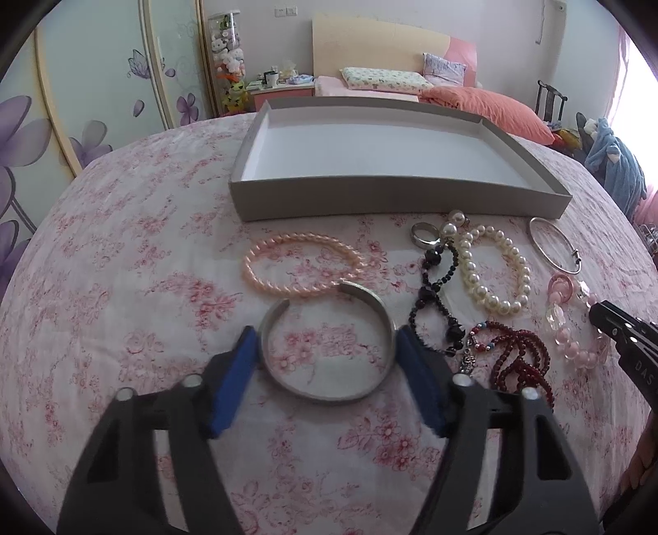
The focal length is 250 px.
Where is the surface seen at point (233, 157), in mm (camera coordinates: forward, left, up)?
(238, 100, 118)

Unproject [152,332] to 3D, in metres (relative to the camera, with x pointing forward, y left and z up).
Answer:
(0.121, 0.105, -0.038)

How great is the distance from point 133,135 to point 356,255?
4.340 feet

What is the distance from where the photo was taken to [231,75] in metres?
1.43

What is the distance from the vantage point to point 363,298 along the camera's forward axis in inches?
5.39

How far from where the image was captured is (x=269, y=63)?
152.5 centimetres

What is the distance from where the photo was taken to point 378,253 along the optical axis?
158mm

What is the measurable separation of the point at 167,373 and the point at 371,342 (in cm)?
11.1

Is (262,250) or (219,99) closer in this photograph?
(262,250)

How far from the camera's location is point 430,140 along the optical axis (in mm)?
264

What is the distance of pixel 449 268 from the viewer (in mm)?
151

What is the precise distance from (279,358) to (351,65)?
2.23 metres

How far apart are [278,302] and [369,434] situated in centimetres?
8.3

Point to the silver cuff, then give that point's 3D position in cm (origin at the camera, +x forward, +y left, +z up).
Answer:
(327, 342), at (12.3, 0.0, -3.7)

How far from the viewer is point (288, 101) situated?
273 millimetres

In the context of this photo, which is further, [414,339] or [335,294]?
[335,294]

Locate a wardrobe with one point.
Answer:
[94, 82]

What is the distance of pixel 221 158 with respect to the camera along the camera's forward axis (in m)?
0.24

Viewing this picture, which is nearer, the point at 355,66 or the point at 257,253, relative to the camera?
the point at 257,253
